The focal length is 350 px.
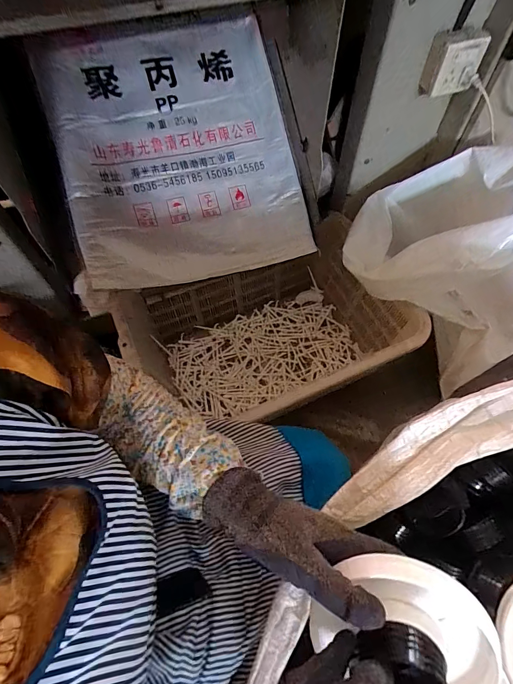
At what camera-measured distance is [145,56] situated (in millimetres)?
784

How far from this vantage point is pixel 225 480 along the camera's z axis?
312 millimetres

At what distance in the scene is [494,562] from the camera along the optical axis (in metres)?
0.373

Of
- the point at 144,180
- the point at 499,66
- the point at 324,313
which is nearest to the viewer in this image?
the point at 499,66

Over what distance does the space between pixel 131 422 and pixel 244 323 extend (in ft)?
2.349

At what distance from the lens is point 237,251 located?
0.885m

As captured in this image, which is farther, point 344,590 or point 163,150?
point 163,150

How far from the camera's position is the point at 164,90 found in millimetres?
810

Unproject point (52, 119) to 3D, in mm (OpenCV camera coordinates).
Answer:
(-457, -499, 792)

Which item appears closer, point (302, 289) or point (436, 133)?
point (436, 133)

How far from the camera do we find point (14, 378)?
8.85 inches

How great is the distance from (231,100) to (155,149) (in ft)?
0.701

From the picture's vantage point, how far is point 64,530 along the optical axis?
22.4cm

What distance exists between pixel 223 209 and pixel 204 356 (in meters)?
0.406

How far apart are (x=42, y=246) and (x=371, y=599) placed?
88.8 centimetres

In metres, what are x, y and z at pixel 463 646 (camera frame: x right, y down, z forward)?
(0.151, 0.223, 0.258)

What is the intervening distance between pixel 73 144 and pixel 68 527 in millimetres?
877

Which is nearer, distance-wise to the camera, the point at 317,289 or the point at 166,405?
the point at 166,405

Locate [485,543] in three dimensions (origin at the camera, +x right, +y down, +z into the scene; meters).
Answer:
(0.231, 0.204, 0.355)

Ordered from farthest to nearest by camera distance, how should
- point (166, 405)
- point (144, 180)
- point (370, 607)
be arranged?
point (144, 180) → point (166, 405) → point (370, 607)

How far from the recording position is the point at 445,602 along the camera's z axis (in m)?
0.252

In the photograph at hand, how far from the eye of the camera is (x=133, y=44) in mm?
738

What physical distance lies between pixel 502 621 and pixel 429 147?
2.723 feet
